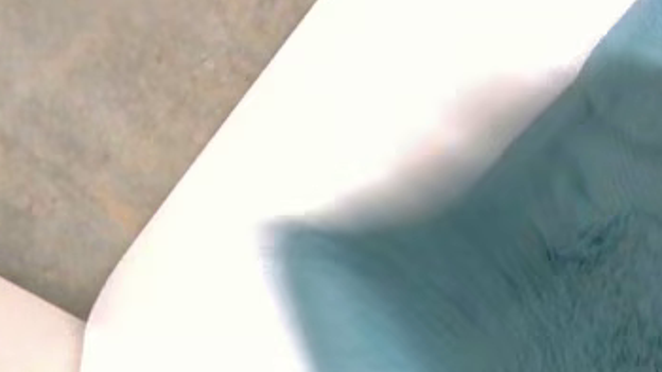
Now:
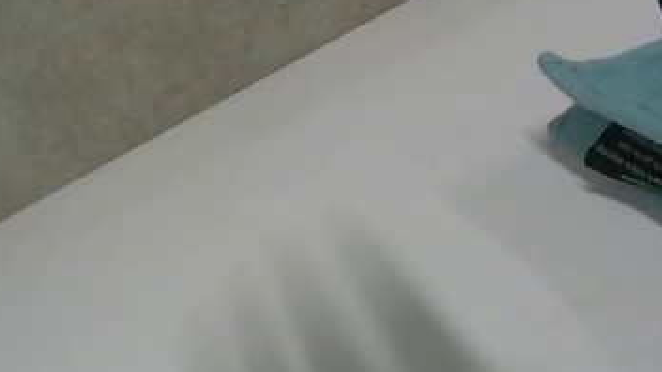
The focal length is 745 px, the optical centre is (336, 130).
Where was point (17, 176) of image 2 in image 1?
[146, 163]
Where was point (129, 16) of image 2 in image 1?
out of view
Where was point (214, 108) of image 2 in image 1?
out of view
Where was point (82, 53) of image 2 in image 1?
out of view
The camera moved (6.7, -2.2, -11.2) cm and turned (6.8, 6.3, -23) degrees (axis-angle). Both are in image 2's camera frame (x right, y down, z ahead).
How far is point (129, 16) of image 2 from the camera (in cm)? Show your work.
Match in image 1: out of view, so can't triangulate
Depth ≈ 64.7 cm
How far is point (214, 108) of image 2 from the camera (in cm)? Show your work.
Match in image 1: out of view, so can't triangulate
Depth ≈ 67.4 cm
